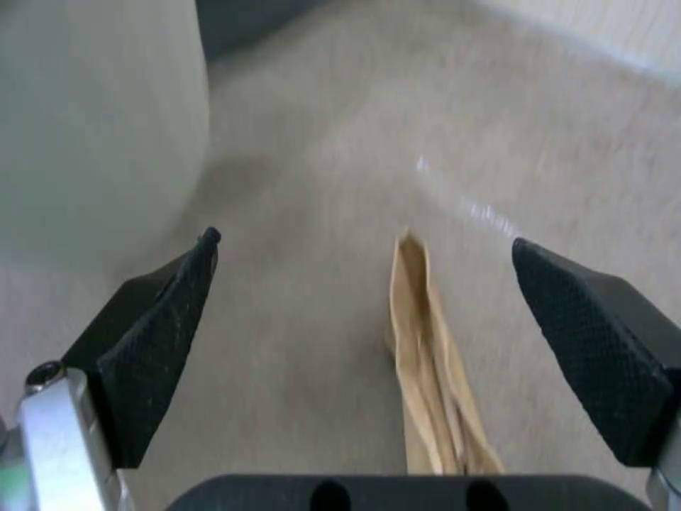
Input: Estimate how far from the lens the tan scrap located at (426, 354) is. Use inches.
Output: 10 in, roughly.
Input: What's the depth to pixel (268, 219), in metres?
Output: Approximately 0.39 m.
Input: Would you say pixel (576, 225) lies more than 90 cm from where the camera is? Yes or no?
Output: No.
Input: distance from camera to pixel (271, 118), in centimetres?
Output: 50 cm, roughly.
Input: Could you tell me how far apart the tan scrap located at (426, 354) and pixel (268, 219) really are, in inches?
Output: Around 9 in, point to point.
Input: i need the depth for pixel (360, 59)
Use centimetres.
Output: Looks like 57 cm.
